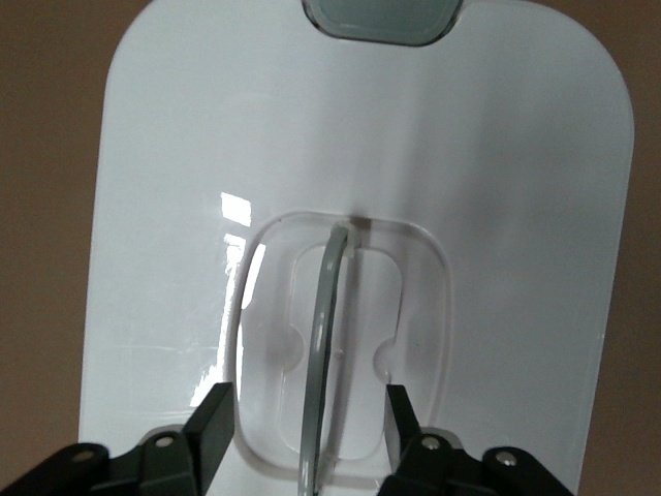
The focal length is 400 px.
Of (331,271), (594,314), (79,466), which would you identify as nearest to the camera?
(79,466)

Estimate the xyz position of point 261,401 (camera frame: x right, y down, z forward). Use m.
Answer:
(-0.044, 0.090, 0.242)

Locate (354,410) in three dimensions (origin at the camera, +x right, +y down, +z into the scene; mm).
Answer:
(13, 96, 241)

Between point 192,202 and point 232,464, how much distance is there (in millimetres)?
158

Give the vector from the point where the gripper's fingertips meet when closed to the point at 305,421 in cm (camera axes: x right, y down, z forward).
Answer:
(-0.5, 2.6, 4.4)

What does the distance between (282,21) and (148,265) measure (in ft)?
0.519

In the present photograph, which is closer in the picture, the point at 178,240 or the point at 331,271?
the point at 331,271

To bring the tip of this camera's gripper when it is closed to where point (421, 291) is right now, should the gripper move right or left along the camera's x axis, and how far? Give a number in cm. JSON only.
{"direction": "right", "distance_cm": 6.1}

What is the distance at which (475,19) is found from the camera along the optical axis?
8.59 inches

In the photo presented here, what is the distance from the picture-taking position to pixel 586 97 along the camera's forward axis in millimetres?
221

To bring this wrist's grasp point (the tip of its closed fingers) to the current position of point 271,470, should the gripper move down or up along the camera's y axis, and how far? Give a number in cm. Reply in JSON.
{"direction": "down", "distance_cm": 7.0}

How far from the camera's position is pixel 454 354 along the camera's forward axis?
0.234 meters

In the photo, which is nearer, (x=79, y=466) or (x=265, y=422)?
(x=79, y=466)

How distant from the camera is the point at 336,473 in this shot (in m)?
0.243

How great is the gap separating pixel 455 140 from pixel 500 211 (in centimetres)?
4.8

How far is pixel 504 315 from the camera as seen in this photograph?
0.232m

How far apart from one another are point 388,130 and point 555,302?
0.138 metres

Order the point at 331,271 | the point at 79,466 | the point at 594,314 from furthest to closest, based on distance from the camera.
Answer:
the point at 594,314
the point at 331,271
the point at 79,466

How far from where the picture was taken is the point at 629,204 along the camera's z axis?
24.8 centimetres

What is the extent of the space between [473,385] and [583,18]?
235 millimetres

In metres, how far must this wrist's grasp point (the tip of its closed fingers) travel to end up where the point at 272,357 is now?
0.079

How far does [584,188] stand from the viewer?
22.5 centimetres

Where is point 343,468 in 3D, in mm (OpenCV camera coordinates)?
(6, 132, 243)

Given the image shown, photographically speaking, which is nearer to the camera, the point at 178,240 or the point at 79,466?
the point at 79,466

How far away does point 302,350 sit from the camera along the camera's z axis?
0.236m

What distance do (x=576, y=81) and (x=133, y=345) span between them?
0.968 ft

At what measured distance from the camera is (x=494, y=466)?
103 mm
